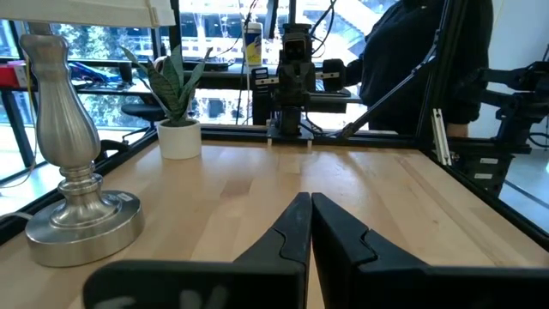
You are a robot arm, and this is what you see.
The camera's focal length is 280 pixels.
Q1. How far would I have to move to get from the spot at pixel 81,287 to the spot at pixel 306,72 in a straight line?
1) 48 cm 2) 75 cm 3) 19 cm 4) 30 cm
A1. 1

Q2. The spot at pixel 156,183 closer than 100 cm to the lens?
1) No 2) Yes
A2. 2

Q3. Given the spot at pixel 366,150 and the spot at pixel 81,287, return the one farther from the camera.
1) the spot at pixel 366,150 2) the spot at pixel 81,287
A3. 1

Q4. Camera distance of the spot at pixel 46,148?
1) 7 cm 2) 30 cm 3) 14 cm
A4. 2

